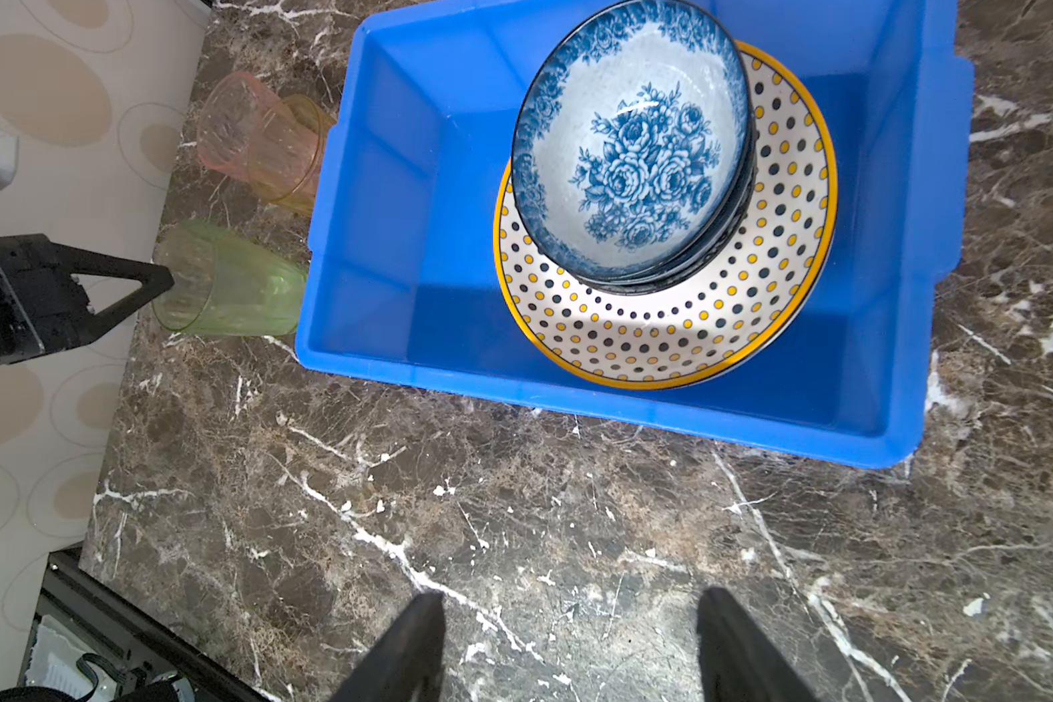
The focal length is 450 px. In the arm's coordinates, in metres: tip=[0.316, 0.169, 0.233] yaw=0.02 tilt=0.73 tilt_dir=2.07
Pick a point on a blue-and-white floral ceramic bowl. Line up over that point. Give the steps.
Blue-and-white floral ceramic bowl: at (632, 133)
Going straight down, the gripper lands at: (695, 495)
Error right in the image: about -0.014 m
Error up in the image: about 0.190 m
Image right, in the arm's axes = (cos(yaw), sin(yaw)) = (cos(0.02), sin(0.02)) = (1.000, 0.020)
Image up, in the arm's axes = (-sin(yaw), cos(yaw)) = (-0.020, 1.000)
Move = error right * image right + error up * image up = -0.014 * (1.000, 0.020) + 0.190 * (-0.020, 1.000) = (-0.018, 0.190) m
New position = tip + move = (0.316, 0.169) + (-0.018, 0.190) = (0.298, 0.359) m
Distance to move = sqrt((-0.018)^2 + 0.190^2) = 0.191 m
Lined up before the move (within 0.02 m)? 0.191 >= 0.02, so no
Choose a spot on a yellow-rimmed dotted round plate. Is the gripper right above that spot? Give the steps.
Yellow-rimmed dotted round plate: at (667, 338)
Going straight down, the gripper lands at: (695, 495)
Error right in the image: about -0.008 m
Error up in the image: about 0.092 m
Image right, in the arm's axes = (cos(yaw), sin(yaw)) = (cos(0.02), sin(0.02)) = (1.000, 0.020)
Image up, in the arm's axes = (-sin(yaw), cos(yaw)) = (-0.020, 1.000)
Move = error right * image right + error up * image up = -0.008 * (1.000, 0.020) + 0.092 * (-0.020, 1.000) = (-0.010, 0.092) m
New position = tip + move = (0.316, 0.169) + (-0.010, 0.092) = (0.306, 0.261) m
Distance to move = sqrt((-0.010)^2 + 0.092^2) = 0.093 m
Lined up (within 0.02 m)? 0.093 >= 0.02, so no
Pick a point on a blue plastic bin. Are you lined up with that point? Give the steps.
Blue plastic bin: at (404, 319)
Going straight down, the gripper lands at: (695, 495)
Error right in the image: about -0.235 m
Error up in the image: about 0.131 m
Image right, in the arm's axes = (cos(yaw), sin(yaw)) = (cos(0.02), sin(0.02)) = (1.000, 0.020)
Image up, in the arm's axes = (-sin(yaw), cos(yaw)) = (-0.020, 1.000)
Move = error right * image right + error up * image up = -0.235 * (1.000, 0.020) + 0.131 * (-0.020, 1.000) = (-0.238, 0.126) m
New position = tip + move = (0.316, 0.169) + (-0.238, 0.126) = (0.078, 0.295) m
Distance to move = sqrt((-0.238)^2 + 0.126^2) = 0.269 m
Lined up (within 0.02 m)? 0.269 >= 0.02, so no
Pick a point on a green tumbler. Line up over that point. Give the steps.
Green tumbler: at (240, 288)
Going straight down, the gripper lands at: (695, 495)
Error right in the image: about -0.359 m
Error up in the image: about 0.152 m
Image right, in the arm's axes = (cos(yaw), sin(yaw)) = (cos(0.02), sin(0.02)) = (1.000, 0.020)
Image up, in the arm's axes = (-sin(yaw), cos(yaw)) = (-0.020, 1.000)
Move = error right * image right + error up * image up = -0.359 * (1.000, 0.020) + 0.152 * (-0.020, 1.000) = (-0.362, 0.145) m
New position = tip + move = (0.316, 0.169) + (-0.362, 0.145) = (-0.046, 0.314) m
Distance to move = sqrt((-0.362)^2 + 0.145^2) = 0.390 m
Lined up before the move (within 0.02 m)? 0.390 >= 0.02, so no
